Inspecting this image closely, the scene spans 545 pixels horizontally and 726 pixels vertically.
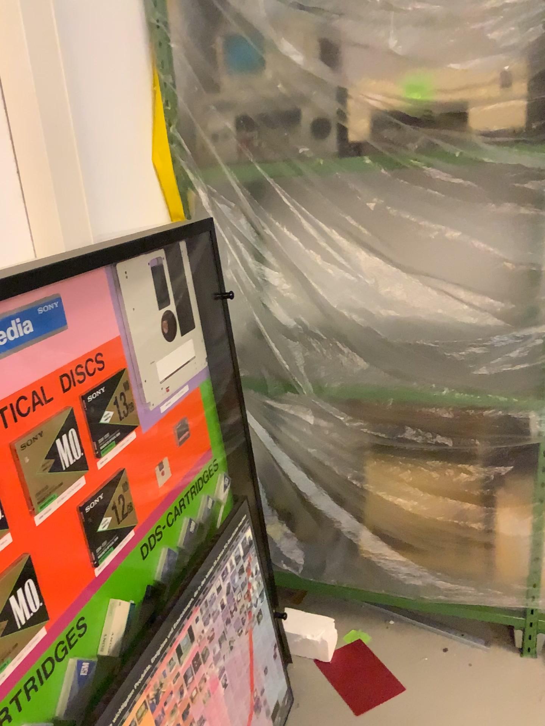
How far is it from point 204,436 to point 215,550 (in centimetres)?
34

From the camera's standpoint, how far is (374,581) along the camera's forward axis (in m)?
2.03

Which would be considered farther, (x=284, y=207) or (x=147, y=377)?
(x=284, y=207)

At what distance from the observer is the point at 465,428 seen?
1.70 metres

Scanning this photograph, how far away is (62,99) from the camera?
3.79 feet

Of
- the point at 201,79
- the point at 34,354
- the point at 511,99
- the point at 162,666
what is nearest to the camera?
the point at 34,354

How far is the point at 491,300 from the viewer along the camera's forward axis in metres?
1.57

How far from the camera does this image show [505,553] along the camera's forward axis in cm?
172

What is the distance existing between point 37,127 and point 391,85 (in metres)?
0.90

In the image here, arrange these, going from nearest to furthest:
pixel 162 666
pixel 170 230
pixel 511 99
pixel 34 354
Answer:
1. pixel 34 354
2. pixel 162 666
3. pixel 170 230
4. pixel 511 99

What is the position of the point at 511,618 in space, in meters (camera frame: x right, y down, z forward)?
(0.76, 0.84, 1.92)

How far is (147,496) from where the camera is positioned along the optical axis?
1.39 metres

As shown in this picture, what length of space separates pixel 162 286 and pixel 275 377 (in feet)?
1.92

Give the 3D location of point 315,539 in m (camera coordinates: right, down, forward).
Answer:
(0.15, 0.63, 2.07)

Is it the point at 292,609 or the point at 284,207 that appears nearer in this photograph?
the point at 284,207

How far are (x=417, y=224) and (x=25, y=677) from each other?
1.28 m

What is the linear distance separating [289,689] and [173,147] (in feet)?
5.40

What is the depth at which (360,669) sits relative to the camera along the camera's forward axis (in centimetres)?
190

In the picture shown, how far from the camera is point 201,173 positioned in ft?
5.71

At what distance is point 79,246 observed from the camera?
1177mm

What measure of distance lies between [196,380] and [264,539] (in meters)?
0.57

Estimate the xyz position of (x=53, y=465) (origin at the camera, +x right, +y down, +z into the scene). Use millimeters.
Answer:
(-392, 199, 1086)

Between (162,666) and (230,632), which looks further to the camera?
(230,632)
